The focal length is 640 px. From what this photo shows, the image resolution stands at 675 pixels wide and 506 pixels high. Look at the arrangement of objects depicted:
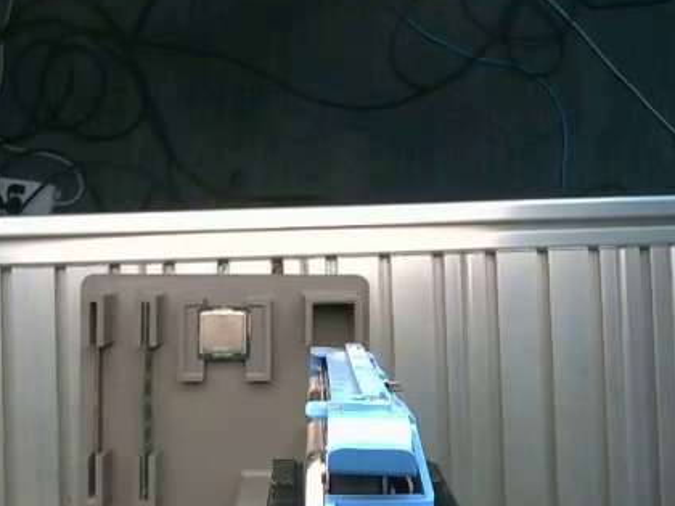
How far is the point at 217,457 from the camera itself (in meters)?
0.451

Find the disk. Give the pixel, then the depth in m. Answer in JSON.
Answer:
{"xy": [368, 452], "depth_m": 0.121}

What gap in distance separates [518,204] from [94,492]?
365mm

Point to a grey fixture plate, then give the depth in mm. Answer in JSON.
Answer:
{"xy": [124, 400], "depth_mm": 448}

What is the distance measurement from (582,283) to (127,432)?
0.349 meters

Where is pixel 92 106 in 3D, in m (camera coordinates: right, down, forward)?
(-0.491, -0.293, 1.253)

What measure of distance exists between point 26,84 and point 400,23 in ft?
2.504

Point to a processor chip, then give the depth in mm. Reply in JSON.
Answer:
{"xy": [220, 331], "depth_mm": 443}

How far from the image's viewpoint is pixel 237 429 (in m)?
0.452

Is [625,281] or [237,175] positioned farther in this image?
[237,175]

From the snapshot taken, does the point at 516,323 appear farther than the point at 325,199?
No

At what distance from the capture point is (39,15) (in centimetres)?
125.0

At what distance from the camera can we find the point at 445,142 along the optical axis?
1286mm

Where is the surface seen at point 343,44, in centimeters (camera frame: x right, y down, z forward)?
(1.1, -42.1, 127.7)

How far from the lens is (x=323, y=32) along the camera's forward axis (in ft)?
4.183

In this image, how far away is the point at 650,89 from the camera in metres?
1.298

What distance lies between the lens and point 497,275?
0.476 metres

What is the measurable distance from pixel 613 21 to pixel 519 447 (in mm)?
1111

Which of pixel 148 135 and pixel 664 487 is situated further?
pixel 148 135

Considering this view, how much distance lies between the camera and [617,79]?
1.296m
